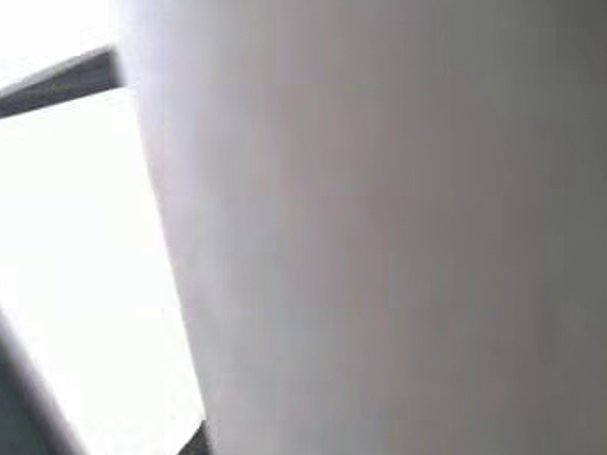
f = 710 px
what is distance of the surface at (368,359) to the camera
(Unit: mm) About 51 mm.
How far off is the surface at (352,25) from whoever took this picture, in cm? About 4.5 cm.
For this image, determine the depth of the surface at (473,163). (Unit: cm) About 4.4 cm.
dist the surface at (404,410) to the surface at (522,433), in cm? About 0.9 cm.
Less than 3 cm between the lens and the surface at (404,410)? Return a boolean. False
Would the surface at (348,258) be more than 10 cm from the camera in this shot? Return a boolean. False
